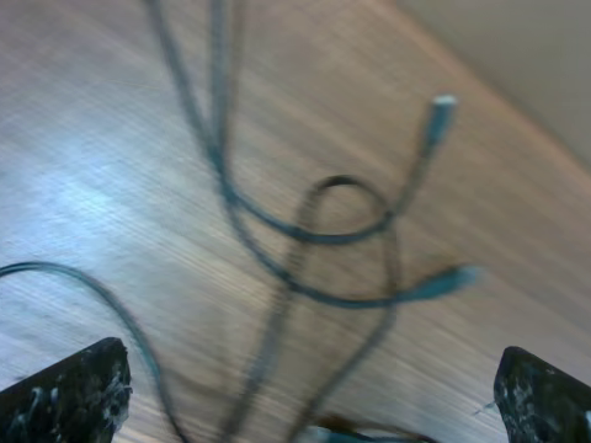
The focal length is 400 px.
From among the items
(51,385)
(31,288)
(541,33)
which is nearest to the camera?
(51,385)

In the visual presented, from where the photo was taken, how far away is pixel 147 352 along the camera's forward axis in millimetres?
193

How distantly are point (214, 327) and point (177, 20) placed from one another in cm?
16.4

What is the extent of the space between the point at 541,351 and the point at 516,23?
19.6 cm

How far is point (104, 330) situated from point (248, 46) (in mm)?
165

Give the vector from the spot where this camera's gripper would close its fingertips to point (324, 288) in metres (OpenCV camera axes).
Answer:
(0.011, 0.002, 0.121)

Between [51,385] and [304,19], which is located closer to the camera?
[51,385]

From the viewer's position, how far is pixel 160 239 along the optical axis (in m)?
0.201

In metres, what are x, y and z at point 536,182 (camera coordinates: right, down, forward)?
(0.161, -0.026, 0.257)

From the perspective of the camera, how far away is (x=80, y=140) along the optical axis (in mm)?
199

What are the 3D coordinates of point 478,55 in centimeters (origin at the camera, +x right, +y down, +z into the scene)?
(11.5, -10.4, 24.3)

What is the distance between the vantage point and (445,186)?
0.241 meters

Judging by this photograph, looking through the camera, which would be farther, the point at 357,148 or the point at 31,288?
the point at 357,148

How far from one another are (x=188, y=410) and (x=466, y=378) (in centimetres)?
15.5

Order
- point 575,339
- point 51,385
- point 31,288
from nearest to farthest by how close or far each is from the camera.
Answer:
point 51,385 → point 31,288 → point 575,339

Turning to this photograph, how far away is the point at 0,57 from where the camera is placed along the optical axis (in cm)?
19.6

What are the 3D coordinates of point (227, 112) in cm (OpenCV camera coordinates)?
(-3.6, -5.9, 21.7)

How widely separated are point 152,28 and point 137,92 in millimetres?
37

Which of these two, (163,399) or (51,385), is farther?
(163,399)

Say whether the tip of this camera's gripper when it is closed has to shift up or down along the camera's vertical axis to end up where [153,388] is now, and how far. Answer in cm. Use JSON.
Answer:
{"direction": "down", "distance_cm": 4.5}

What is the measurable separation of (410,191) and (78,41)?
0.194 meters

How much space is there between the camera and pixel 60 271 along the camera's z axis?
19.0cm

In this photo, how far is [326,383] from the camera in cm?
21.0

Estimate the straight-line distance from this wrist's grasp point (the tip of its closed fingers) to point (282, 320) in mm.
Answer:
116

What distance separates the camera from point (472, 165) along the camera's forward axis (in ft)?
0.811

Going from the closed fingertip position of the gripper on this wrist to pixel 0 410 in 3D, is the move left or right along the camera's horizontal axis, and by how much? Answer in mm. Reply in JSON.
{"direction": "left", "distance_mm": 49}

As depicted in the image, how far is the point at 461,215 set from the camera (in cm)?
24.1
